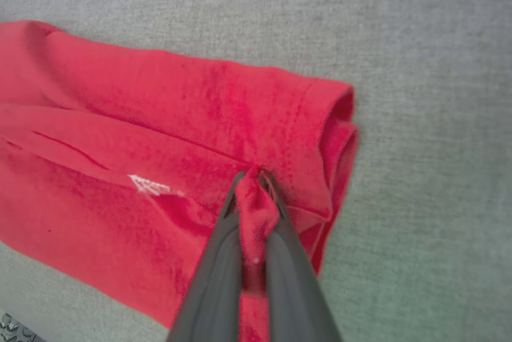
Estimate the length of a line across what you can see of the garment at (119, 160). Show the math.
Physical span ≈ 13.2 cm
Endpoints: (92, 286), (144, 49)
Apparent span = √((144 - 92)² + (286 - 49)²) = 243 px
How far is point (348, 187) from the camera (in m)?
0.098
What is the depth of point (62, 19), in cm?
16.2
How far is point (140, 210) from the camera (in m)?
0.130
